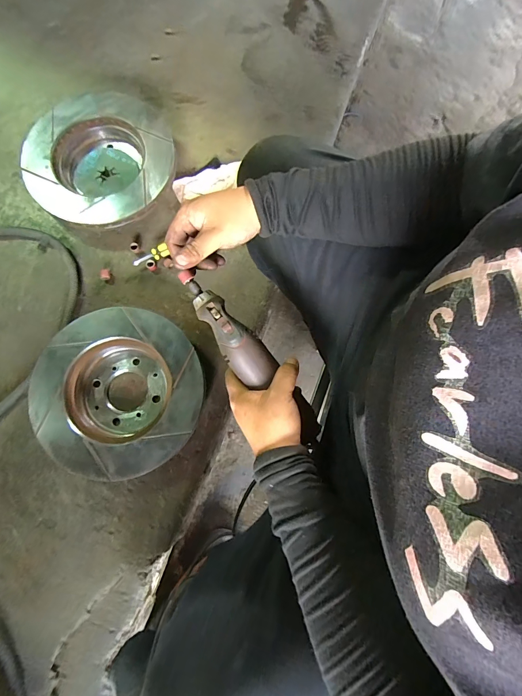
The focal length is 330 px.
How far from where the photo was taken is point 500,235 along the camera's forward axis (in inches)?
6.91

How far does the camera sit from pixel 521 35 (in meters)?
0.990

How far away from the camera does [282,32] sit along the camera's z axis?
0.692 m

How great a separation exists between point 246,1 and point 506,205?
867 millimetres

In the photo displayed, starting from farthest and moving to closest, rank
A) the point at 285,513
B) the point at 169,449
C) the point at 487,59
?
the point at 487,59
the point at 169,449
the point at 285,513

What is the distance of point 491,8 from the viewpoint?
1001 mm

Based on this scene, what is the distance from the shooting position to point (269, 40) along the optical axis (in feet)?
2.241

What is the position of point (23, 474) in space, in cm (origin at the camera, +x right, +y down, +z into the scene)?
(-37.2, 19.8, 51.7)

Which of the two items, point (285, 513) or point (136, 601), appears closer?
point (285, 513)

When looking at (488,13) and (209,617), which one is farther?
(488,13)

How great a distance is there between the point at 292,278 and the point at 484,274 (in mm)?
283

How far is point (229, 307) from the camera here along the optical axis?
0.583 meters

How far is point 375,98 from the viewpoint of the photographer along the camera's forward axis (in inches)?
37.36

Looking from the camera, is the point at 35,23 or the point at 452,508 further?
the point at 35,23

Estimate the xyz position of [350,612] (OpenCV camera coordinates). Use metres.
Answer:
(0.065, 0.193, 0.238)

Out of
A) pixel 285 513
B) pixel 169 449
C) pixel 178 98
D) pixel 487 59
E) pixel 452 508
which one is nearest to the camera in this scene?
pixel 452 508

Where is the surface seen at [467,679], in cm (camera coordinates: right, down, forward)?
(9.4, 15.0, 14.8)

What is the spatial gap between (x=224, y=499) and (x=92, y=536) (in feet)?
0.947

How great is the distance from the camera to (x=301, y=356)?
2.606 ft

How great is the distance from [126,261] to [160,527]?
1.455 ft

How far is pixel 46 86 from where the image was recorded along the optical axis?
65.9cm

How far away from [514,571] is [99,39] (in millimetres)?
997

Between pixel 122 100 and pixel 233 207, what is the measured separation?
1.525 feet
